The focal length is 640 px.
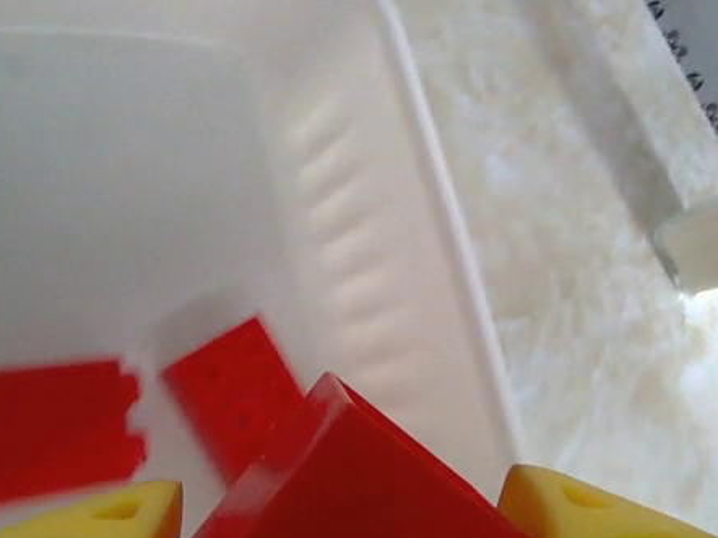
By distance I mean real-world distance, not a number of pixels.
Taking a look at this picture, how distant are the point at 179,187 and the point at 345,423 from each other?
0.160m

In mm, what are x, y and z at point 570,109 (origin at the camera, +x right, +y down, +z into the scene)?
(110, -82, 336)

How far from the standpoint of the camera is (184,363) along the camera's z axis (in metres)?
0.181

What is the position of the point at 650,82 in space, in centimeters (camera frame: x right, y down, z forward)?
(17.0, -10.9, 38.0)

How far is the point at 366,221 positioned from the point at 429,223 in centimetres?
3.4

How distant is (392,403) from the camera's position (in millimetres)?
209

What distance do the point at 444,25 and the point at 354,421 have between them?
0.272 m

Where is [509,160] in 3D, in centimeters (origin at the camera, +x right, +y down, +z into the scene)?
(7.0, -5.1, 30.2)

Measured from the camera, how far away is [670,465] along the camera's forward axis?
30.0 centimetres

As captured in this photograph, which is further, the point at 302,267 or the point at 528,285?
the point at 528,285

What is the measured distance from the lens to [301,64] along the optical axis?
223 millimetres

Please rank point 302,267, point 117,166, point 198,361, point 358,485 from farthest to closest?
point 302,267
point 117,166
point 198,361
point 358,485

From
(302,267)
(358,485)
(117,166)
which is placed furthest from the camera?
(302,267)

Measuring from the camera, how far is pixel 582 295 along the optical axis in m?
0.302

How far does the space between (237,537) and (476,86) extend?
0.886 ft

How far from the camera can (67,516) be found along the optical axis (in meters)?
0.075

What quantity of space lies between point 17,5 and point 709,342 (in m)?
0.345

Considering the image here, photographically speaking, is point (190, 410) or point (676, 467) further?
point (676, 467)

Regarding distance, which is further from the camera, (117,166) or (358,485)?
(117,166)

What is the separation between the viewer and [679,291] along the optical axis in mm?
338

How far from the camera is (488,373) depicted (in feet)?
0.582

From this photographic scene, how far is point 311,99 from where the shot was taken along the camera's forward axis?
0.741ft

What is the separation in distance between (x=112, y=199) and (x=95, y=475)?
0.089 meters
